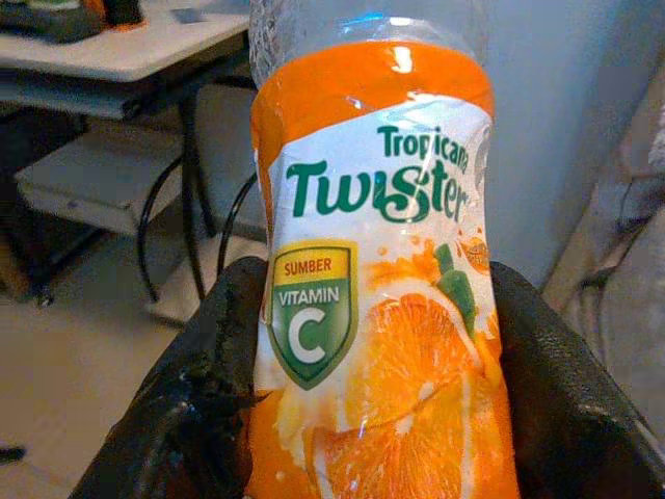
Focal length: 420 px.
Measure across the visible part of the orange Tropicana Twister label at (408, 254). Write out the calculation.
Actual size ≈ 4.1 cm
Edges: (269, 254), (488, 254)
Size in pixels = 488 - 269 = 219 px
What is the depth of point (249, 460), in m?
0.065
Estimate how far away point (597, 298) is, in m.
0.722
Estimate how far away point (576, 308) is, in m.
0.790
